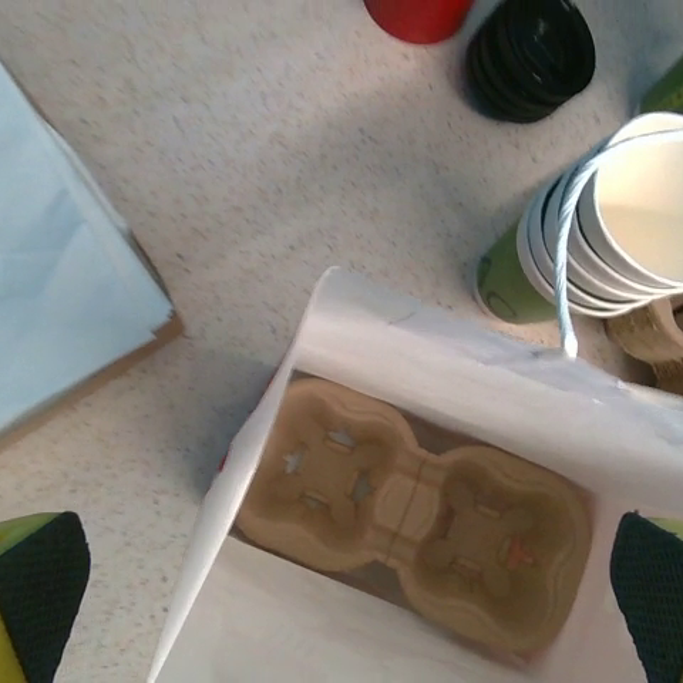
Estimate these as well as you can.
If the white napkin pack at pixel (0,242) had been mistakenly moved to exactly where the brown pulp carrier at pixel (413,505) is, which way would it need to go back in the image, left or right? left
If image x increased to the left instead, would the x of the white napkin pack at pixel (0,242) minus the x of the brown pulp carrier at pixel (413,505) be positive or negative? positive
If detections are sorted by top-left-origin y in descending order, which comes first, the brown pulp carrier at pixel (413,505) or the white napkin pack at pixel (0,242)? the brown pulp carrier
